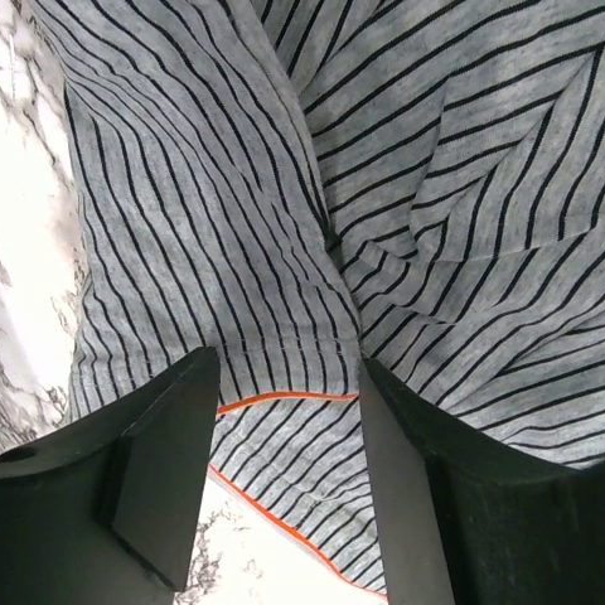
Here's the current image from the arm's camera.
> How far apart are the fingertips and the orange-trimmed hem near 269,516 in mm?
97mm
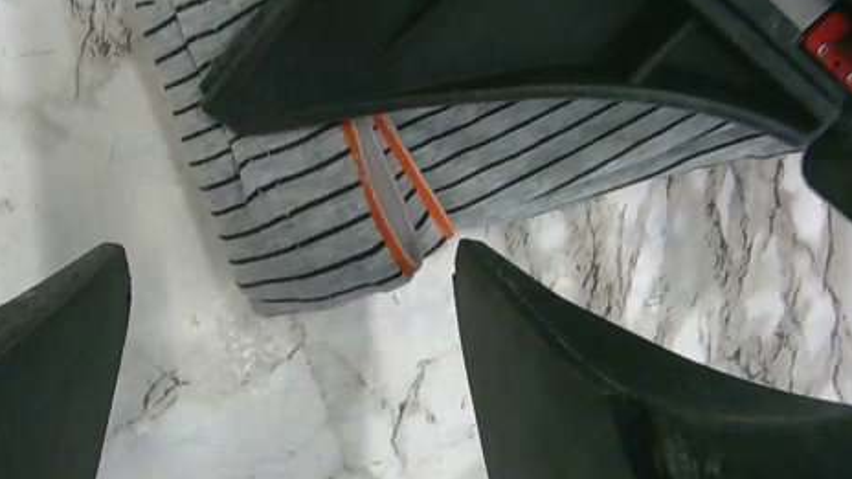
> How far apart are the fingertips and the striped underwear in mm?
14mm
